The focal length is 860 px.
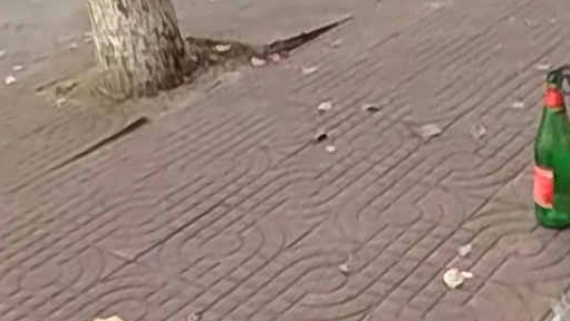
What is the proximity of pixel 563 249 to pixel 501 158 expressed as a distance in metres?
0.428

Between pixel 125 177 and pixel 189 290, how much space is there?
0.599 m

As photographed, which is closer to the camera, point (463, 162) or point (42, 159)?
point (463, 162)

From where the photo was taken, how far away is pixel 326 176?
2.031 metres

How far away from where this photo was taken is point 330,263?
64.46 inches

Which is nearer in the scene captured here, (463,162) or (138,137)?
(463,162)

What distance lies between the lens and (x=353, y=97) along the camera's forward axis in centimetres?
249.0

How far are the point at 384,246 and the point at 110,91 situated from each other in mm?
1407

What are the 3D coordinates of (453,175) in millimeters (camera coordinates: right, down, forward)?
(376, 33, 1924)

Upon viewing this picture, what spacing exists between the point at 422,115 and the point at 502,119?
0.208 metres

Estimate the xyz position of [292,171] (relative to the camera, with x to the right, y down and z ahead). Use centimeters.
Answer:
(1.9, 2.5, 208.1)

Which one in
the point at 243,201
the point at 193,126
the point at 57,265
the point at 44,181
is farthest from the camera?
the point at 193,126

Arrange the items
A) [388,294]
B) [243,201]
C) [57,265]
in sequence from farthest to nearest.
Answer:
[243,201]
[57,265]
[388,294]

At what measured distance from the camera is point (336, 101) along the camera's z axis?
2.486 metres

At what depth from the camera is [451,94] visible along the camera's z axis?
2431 millimetres

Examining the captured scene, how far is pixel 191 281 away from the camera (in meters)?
1.626

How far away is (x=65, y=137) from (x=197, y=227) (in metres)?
0.685

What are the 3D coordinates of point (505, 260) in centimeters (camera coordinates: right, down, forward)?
(40.5, 18.3, 158.9)

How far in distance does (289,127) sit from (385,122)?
0.266m

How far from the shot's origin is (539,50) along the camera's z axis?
2690 millimetres

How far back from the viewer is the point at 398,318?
1.452 meters

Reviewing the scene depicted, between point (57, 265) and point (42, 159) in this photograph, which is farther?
point (42, 159)

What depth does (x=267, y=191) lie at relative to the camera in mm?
2009
